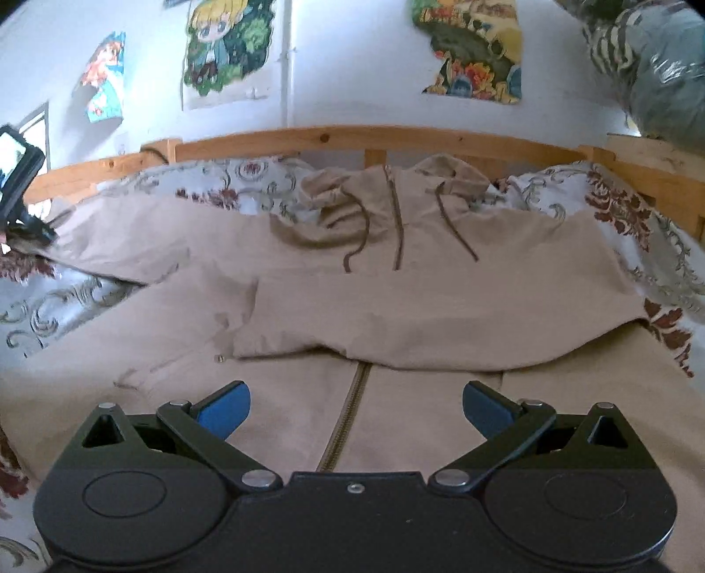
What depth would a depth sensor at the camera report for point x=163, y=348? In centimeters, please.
roughly 25.8 cm
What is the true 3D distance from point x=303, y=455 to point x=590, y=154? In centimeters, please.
roughly 79.5 cm
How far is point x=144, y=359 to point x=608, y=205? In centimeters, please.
roughly 65.5 cm
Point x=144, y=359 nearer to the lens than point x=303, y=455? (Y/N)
N
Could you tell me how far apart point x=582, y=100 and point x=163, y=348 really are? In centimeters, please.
roughly 95.7 cm
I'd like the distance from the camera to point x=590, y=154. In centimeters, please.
roughly 55.0 cm
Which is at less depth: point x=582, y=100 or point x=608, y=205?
point x=608, y=205
